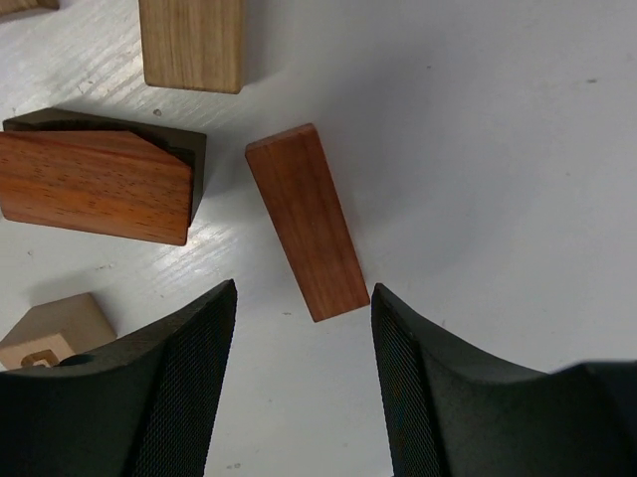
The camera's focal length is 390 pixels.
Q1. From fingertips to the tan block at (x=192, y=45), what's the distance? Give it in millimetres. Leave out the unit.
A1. 90

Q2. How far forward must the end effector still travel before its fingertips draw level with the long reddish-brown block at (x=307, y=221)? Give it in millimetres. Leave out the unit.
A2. 30

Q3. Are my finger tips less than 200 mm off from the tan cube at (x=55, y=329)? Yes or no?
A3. yes

